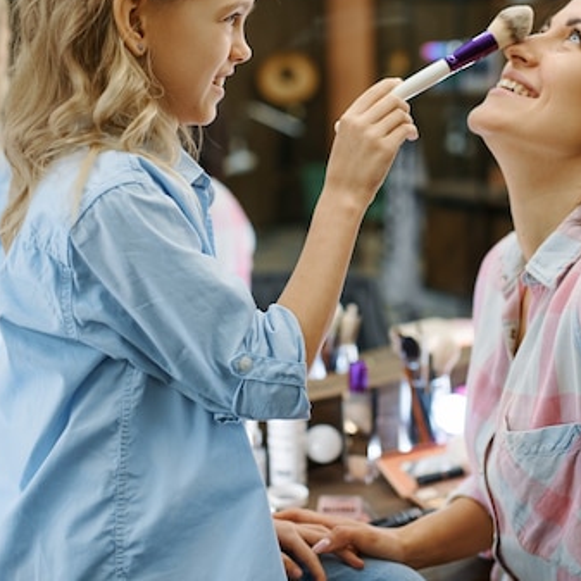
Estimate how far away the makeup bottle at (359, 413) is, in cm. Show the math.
Endpoints: (359, 359), (362, 481)
True size ≈ 20.5 cm
Apparent size = √((362 − 359)² + (481 − 359)²) = 122 px
Focal length ≈ 920 px
Distance from the camera = focal length × true size / apparent size = 920 × 20.5 / 122 = 154.6 cm
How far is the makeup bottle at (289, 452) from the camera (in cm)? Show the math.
Endpoints: (287, 419), (286, 483)
True size ≈ 9.9 cm
Apparent size = √((287 − 286)² + (483 − 419)²) = 64 px
Distance from the camera = focal length × true size / apparent size = 920 × 9.9 / 64 = 142.3 cm
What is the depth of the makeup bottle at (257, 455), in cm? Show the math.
Endpoints: (250, 420), (267, 484)
True size ≈ 10.4 cm
Apparent size = √((267 − 250)² + (484 − 420)²) = 66 px
Distance from the camera = focal length × true size / apparent size = 920 × 10.4 / 66 = 145.0 cm
